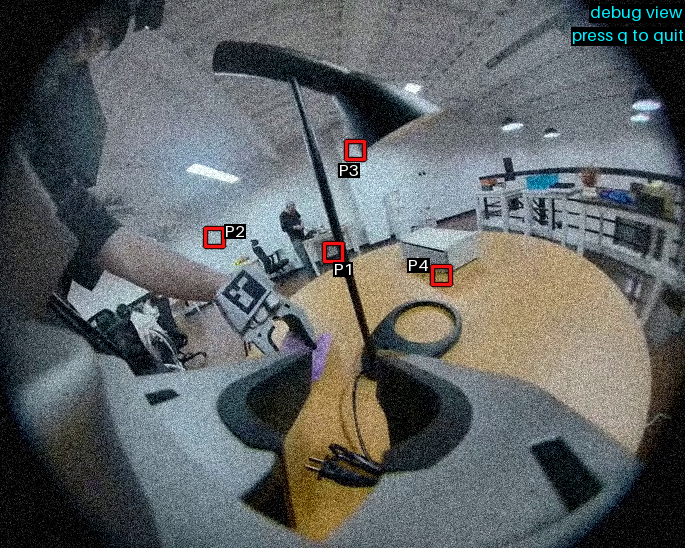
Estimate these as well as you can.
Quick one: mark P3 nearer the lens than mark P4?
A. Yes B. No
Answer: B
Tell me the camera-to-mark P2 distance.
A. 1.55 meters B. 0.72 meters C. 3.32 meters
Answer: C
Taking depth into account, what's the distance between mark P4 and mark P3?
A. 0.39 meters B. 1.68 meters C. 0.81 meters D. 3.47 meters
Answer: D
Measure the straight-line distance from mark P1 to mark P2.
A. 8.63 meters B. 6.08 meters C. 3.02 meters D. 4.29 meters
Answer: C
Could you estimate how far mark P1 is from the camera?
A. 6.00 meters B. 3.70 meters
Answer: B
